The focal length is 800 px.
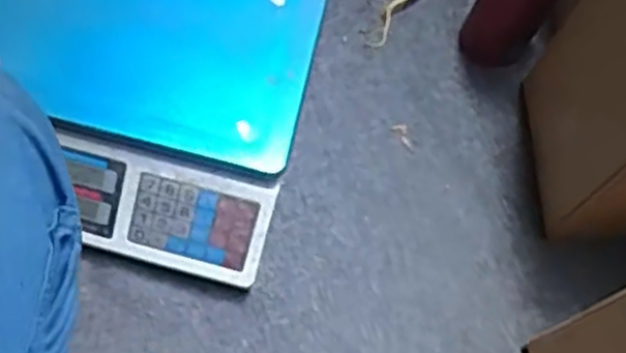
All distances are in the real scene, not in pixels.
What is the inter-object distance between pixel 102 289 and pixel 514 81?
504 millimetres

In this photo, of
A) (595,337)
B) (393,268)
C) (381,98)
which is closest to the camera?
(595,337)

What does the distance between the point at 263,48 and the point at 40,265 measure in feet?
1.55

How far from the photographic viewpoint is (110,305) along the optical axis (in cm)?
74.5

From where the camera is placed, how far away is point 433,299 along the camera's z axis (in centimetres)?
79.5

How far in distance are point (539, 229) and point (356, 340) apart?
225 mm

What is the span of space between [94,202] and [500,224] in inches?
15.90

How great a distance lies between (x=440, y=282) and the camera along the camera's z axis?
0.80 m

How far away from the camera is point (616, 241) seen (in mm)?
805

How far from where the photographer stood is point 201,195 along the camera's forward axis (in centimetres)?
71.8

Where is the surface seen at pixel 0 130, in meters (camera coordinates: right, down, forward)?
(-0.136, -0.020, 0.336)

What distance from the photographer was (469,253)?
81.9cm

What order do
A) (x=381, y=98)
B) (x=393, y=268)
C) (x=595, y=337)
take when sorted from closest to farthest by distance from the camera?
1. (x=595, y=337)
2. (x=393, y=268)
3. (x=381, y=98)

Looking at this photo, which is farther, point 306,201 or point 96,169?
point 306,201

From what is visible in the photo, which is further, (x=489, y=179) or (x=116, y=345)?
(x=489, y=179)

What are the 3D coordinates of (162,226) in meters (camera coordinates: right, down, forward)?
(-0.139, 0.046, 0.735)

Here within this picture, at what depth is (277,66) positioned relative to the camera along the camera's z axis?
30.18 inches

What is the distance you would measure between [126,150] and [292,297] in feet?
0.69

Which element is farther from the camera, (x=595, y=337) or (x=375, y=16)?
(x=375, y=16)

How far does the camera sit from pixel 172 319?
751 millimetres

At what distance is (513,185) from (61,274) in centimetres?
59.5

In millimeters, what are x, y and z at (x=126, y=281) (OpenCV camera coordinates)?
(-178, 100, 754)

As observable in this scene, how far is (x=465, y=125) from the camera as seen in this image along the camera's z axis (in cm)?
89.5
